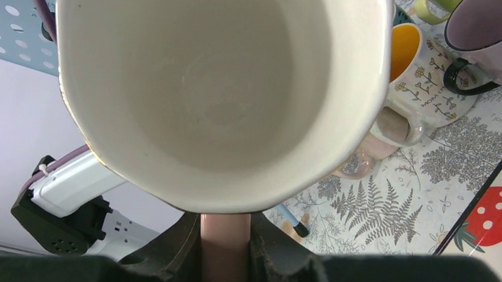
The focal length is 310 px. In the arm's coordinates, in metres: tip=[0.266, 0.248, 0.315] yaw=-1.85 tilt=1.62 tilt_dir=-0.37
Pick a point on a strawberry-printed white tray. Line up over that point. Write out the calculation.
Strawberry-printed white tray: at (485, 233)
Going straight down, the gripper lands: right of the picture
Error right in the picture ≈ 0.002 m
Error up in the picture ≈ 0.077 m
Picture right, in the arm's axes = (cos(yaw), sin(yaw)) = (cos(-1.85), sin(-1.85)) = (-0.276, -0.961)
Picture up, in the arm's axes = (-sin(yaw), cos(yaw)) = (0.961, -0.276)
Move = error right × picture right + error up × picture up = 0.002 × (-0.276, -0.961) + 0.077 × (0.961, -0.276) = (0.073, -0.023) m
New position = tip + move = (0.266, 0.248) + (0.073, -0.023) = (0.339, 0.225) m
Length of the move = √(0.073² + (-0.023)²) = 0.077 m
Already lined up (within 0.02 m)? 0.077 ≥ 0.02, so no
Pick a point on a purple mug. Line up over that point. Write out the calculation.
Purple mug: at (483, 28)
Going straight down, the gripper lands: right of the picture
Error right in the picture ≈ 0.133 m (measured parallel to the ground, though from here the point appears left of the landing spot)
Error up in the picture ≈ 0.230 m
Picture right, in the arm's axes = (cos(yaw), sin(yaw)) = (cos(-1.85), sin(-1.85)) = (-0.276, -0.961)
Picture up, in the arm's axes = (-sin(yaw), cos(yaw)) = (0.961, -0.276)
Move = error right × picture right + error up × picture up = 0.133 × (-0.276, -0.961) + 0.230 × (0.961, -0.276) = (0.184, -0.191) m
New position = tip + move = (0.266, 0.248) + (0.184, -0.191) = (0.450, 0.057) m
Length of the move = √(0.184² + (-0.191)²) = 0.265 m
Already lined up (within 0.02 m)? 0.265 ≥ 0.02, so no
